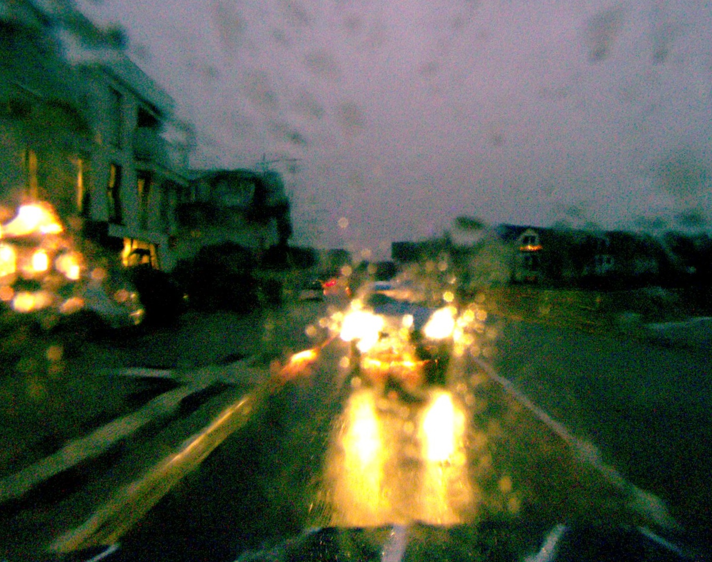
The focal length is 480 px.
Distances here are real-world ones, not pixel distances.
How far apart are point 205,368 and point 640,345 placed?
32.6ft

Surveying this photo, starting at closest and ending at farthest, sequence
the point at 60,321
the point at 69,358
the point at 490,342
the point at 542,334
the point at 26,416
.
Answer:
the point at 26,416
the point at 69,358
the point at 60,321
the point at 490,342
the point at 542,334

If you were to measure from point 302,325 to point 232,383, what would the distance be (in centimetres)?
956

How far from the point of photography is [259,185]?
4071cm

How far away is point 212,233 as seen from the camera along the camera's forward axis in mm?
37866

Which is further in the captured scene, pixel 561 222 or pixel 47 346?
pixel 561 222

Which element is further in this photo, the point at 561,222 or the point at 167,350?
the point at 561,222

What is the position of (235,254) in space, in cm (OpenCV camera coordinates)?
(-869, -194, 3657)

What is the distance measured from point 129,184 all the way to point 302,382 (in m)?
17.4

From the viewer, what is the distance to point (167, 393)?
6.93 m

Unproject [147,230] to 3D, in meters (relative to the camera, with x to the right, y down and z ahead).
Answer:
(-9.69, -2.37, 23.71)

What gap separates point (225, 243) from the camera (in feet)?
124

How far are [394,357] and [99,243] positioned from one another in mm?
14401

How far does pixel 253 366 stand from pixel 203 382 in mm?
1367

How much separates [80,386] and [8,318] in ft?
14.8

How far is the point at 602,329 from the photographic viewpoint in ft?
43.9

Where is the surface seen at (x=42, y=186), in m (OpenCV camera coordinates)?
(-9.95, -3.03, 16.46)

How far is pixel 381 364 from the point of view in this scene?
807cm

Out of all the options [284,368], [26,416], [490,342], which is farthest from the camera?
[490,342]

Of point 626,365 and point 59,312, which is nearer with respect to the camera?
point 626,365

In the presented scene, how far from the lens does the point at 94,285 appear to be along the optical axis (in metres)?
10.7

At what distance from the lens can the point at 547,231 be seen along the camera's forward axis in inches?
2368

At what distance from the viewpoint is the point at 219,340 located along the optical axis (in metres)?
12.3
